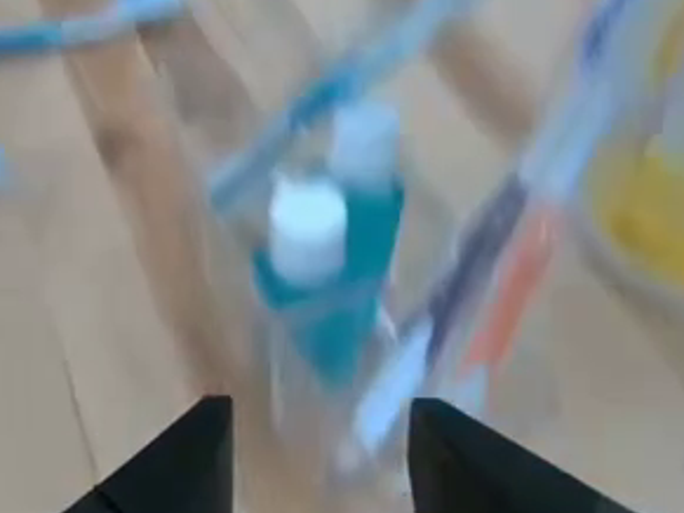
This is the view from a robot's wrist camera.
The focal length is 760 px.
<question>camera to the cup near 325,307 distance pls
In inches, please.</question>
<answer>10.1 inches</answer>
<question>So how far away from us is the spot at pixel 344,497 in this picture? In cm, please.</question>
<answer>26.9 centimeters</answer>
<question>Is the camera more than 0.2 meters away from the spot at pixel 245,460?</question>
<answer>Yes</answer>
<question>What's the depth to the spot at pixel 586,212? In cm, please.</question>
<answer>33.8 centimeters</answer>
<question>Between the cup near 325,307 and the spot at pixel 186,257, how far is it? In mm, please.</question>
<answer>94 millimeters</answer>
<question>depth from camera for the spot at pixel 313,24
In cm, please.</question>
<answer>42.2 centimeters</answer>
